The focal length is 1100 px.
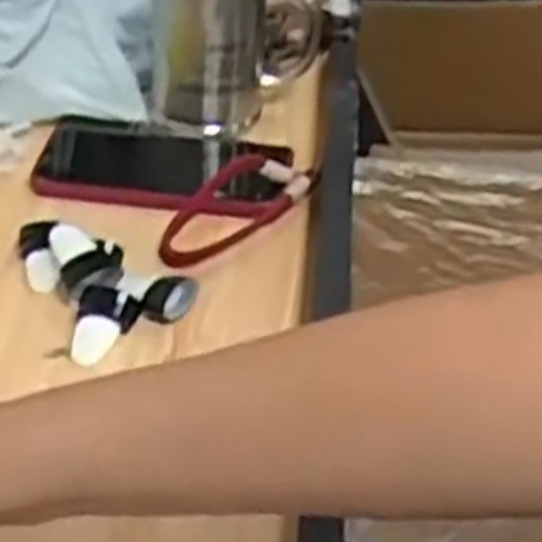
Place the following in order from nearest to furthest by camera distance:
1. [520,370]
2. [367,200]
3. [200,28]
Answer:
1. [520,370]
2. [200,28]
3. [367,200]

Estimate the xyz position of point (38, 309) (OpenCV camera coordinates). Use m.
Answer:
(-0.133, 0.022, 0.624)

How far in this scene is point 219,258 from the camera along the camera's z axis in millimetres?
652

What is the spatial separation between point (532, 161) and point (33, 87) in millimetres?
383

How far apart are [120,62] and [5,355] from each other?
0.958 feet

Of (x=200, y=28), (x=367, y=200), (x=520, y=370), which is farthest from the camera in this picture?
(x=367, y=200)

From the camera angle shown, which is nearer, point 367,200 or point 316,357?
point 316,357

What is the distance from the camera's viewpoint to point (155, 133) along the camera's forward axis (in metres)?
0.792

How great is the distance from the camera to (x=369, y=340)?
1.177 ft

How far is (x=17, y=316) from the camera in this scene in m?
0.624

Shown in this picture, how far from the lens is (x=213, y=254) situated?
2.153 ft

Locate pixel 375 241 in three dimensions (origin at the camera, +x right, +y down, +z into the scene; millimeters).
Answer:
(82, -22, 881)

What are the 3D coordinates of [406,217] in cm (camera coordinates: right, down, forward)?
(10.5, -4.1, 87.7)

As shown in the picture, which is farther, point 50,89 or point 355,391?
point 50,89

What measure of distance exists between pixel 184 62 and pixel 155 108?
4.5 centimetres

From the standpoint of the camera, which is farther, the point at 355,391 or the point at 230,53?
the point at 230,53

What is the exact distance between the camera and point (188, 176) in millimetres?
803

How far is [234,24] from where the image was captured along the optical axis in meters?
0.757

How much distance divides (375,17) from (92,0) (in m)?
0.462

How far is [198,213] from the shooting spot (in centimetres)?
71.8

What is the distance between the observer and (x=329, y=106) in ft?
2.661

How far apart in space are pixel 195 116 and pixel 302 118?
7.7 centimetres

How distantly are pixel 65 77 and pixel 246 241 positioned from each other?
0.707 ft
